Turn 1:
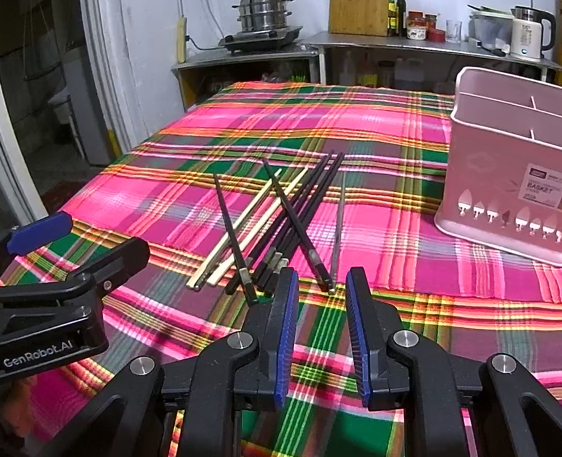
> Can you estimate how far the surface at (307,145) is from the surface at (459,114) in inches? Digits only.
9.1
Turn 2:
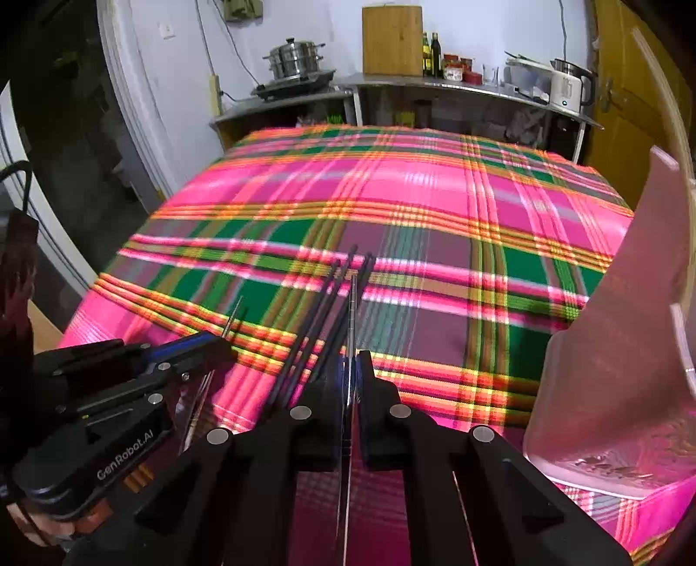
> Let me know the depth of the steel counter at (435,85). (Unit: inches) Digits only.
29.6
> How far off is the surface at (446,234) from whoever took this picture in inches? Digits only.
8.0
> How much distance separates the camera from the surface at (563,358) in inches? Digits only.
4.4
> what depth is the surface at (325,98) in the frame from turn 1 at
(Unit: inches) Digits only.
23.9
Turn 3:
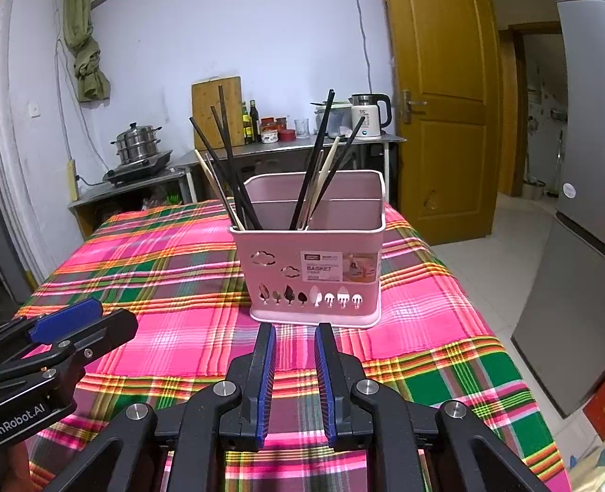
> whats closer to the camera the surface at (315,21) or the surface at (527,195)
surface at (315,21)
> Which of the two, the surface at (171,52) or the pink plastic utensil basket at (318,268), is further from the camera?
surface at (171,52)
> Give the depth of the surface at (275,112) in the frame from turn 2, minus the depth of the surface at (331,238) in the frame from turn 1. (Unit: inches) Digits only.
32.0
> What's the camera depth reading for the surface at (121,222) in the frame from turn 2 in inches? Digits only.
76.4
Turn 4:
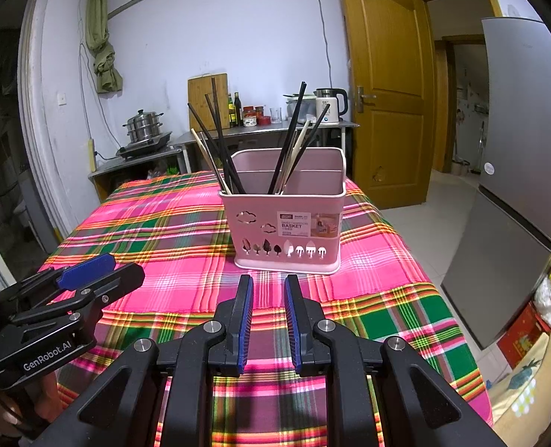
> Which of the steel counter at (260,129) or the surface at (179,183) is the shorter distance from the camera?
surface at (179,183)
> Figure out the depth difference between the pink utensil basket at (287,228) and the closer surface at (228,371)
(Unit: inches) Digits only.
8.0
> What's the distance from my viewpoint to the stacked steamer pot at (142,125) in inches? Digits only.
48.7
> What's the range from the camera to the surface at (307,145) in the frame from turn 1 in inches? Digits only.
17.0
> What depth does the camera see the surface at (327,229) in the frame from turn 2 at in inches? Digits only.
8.9
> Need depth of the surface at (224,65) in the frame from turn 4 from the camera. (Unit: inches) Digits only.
54.6
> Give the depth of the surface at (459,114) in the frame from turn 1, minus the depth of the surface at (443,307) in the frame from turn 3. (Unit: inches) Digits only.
-1.9
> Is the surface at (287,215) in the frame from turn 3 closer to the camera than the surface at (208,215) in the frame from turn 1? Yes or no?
yes
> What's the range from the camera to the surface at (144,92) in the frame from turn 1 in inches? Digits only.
51.2
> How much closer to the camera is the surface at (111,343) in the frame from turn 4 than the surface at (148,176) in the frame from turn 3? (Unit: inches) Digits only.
42.6
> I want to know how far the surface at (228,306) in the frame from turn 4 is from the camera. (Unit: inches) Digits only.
3.7
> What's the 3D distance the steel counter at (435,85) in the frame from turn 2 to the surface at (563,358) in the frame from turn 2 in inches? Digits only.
42.0
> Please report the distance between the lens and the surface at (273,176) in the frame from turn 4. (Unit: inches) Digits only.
10.4
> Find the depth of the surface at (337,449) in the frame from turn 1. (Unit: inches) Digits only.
5.9
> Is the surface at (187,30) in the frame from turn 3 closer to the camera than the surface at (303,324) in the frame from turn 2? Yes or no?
no
